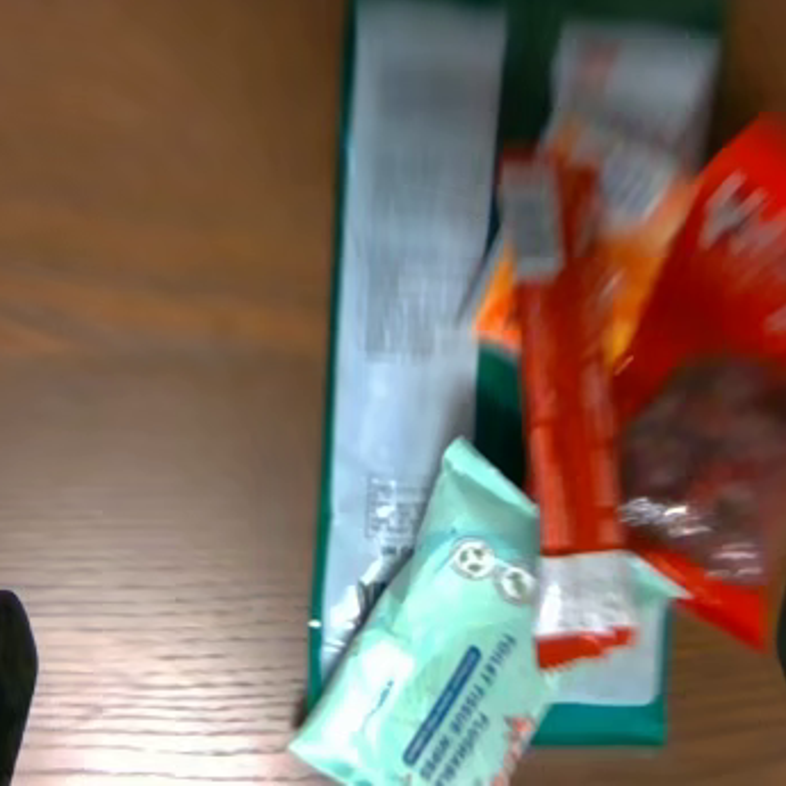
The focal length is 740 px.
L/R offset to the long red stick packet at pixel (547, 190) from the tips? Round it.

right 5 cm

What's the forward offset of the long red stick packet at pixel (547, 190) from the fingertips along the tool axis? Round it.

16 cm

